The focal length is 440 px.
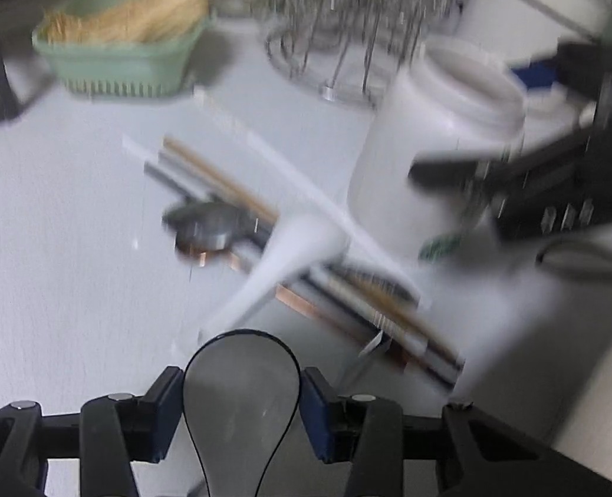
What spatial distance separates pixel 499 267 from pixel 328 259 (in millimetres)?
136

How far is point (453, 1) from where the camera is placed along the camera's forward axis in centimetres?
44.2

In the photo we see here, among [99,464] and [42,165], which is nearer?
[99,464]

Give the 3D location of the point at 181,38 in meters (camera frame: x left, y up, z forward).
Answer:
(0.092, 0.167, 0.310)

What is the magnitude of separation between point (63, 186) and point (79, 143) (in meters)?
0.045

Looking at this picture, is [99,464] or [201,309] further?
[201,309]

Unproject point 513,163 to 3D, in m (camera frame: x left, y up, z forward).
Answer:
(-0.089, 0.037, 0.171)

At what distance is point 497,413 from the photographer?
23.3 cm

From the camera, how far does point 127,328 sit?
218 mm

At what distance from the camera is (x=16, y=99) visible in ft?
1.031

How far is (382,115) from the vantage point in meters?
0.239

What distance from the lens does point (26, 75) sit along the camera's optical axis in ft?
1.106

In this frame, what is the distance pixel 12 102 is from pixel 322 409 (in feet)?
1.110

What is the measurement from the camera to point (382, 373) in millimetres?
235

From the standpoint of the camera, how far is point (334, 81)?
40.3 centimetres

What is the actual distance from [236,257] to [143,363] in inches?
3.29

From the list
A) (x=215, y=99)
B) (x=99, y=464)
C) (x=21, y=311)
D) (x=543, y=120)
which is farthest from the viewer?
(x=543, y=120)

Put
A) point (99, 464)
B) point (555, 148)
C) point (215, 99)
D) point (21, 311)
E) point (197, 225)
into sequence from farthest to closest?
point (215, 99) → point (197, 225) → point (21, 311) → point (555, 148) → point (99, 464)

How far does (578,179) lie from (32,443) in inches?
7.87

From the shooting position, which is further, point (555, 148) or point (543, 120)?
point (543, 120)

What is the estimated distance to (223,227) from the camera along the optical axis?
265mm

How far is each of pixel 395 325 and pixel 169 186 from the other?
0.556 feet

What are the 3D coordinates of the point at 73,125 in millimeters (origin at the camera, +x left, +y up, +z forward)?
(179, 100, 304)
